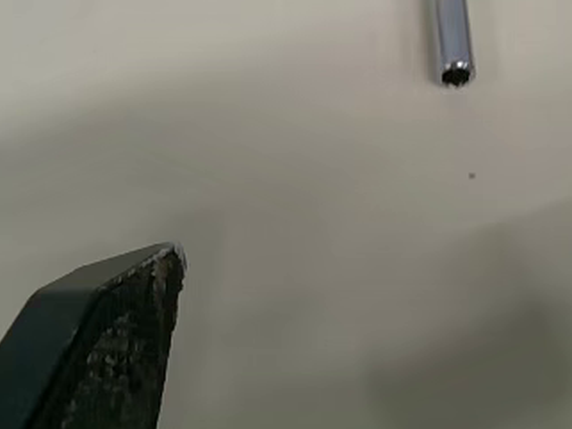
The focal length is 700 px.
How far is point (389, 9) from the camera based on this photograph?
0.16 metres

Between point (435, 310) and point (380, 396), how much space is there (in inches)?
0.74

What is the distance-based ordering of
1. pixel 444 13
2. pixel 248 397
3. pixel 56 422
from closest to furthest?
pixel 56 422, pixel 248 397, pixel 444 13

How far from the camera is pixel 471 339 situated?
0.407 ft

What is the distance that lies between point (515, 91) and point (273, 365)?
7.7cm

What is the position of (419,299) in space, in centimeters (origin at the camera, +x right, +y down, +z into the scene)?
(2.5, 1.6, 12.7)

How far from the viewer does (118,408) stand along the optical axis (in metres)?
0.08

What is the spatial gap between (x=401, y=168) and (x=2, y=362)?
8.9 centimetres

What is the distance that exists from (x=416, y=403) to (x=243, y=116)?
0.218ft

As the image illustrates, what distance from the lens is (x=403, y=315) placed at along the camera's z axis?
126 millimetres

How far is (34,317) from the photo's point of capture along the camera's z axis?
7.4cm

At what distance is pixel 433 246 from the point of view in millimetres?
132

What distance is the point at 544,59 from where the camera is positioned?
15.0cm

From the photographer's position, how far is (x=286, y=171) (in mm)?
139

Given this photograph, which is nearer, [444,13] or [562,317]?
[562,317]

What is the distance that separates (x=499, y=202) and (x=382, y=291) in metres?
0.03

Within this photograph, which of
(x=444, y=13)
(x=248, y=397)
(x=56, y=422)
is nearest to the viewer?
(x=56, y=422)

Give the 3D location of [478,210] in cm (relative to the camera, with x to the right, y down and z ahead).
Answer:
(3.8, -0.1, 13.5)

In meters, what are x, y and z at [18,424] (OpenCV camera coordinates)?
(-0.022, 0.018, 0.061)

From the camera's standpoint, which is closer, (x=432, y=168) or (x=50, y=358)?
(x=50, y=358)

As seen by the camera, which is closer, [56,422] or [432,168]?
[56,422]

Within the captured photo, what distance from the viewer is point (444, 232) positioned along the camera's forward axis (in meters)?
0.13
